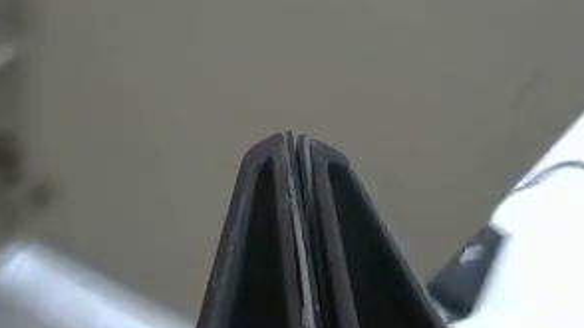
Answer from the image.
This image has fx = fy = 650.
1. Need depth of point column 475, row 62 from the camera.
415 millimeters.
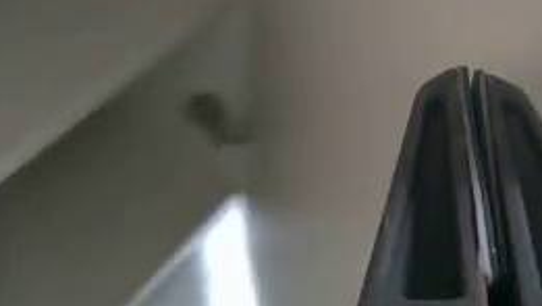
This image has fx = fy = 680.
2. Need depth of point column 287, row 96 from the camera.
565 millimeters.
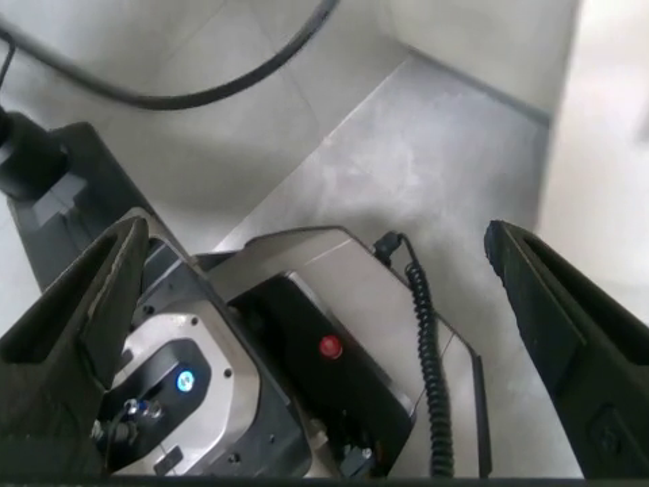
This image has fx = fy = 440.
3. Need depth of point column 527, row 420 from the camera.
666 millimeters.
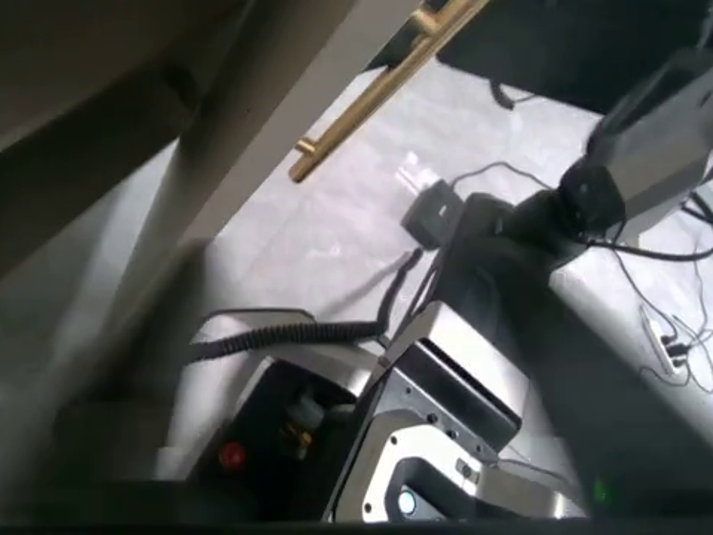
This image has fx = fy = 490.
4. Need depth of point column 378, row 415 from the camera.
422 millimeters.
